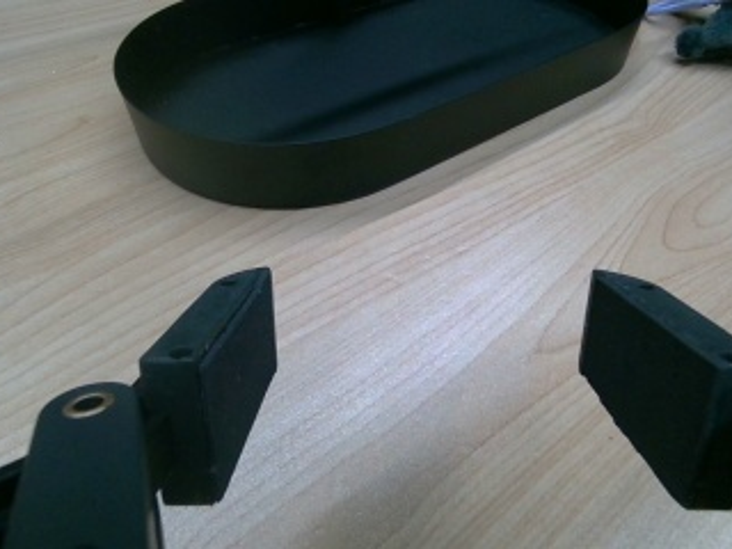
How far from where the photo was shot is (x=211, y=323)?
0.079 meters

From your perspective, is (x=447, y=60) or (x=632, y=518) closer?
(x=632, y=518)

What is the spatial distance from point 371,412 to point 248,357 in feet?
0.222

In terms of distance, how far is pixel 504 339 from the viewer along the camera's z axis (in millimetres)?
160

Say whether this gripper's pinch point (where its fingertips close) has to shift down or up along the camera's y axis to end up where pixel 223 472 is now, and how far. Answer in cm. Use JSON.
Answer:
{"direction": "down", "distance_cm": 2.2}

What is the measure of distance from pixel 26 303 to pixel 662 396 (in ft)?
0.617

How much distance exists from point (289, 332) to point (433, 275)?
55mm

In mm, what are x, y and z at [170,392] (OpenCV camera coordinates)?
(-27, 16, 68)

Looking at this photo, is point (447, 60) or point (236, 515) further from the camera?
point (447, 60)

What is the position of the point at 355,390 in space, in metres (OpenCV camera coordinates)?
(-0.003, 0.035, 0.150)

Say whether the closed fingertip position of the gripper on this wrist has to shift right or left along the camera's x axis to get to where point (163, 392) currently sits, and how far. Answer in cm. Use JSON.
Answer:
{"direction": "left", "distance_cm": 4.1}

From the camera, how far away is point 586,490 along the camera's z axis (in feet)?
0.424

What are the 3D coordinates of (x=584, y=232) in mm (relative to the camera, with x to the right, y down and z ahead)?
(86, -17, 192)

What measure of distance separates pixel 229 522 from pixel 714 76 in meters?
0.326

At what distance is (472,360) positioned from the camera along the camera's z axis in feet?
0.510

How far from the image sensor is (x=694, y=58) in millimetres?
286

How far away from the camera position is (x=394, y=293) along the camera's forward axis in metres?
0.173

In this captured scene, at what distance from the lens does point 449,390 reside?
0.149 meters

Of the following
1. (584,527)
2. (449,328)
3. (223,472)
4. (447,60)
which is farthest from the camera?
(447,60)

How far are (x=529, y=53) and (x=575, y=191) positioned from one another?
119 mm

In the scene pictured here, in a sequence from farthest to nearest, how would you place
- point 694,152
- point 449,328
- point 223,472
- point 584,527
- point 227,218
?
1. point 694,152
2. point 227,218
3. point 449,328
4. point 584,527
5. point 223,472

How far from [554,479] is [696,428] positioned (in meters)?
0.071

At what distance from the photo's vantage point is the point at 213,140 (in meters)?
0.180

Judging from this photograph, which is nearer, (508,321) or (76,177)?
(508,321)

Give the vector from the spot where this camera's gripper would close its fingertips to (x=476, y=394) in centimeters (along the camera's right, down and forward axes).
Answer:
(2.0, 2.8, 3.5)

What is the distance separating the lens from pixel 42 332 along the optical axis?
16.4 cm

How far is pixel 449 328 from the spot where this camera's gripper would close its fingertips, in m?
0.053
